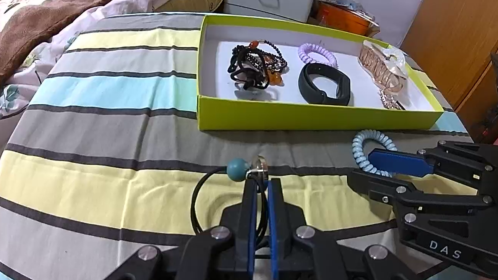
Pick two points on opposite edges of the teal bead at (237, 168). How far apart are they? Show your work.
True span: about 1.4 cm
Edges: (232, 180), (242, 158)
Span in pixels = sqrt((242 - 232)^2 + (180 - 158)^2) = 24 px
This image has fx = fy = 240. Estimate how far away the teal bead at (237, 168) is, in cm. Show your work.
Distance from the camera = focal length * true span / span in pixels = 240 * 1.4 / 24 = 14.0 cm
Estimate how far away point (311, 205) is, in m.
0.156
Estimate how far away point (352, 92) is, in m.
0.256
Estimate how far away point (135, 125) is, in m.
0.170
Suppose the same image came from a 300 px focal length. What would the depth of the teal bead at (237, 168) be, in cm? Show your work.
Distance from the camera = focal length * true span / span in pixels = 300 * 1.4 / 24 = 17.5 cm
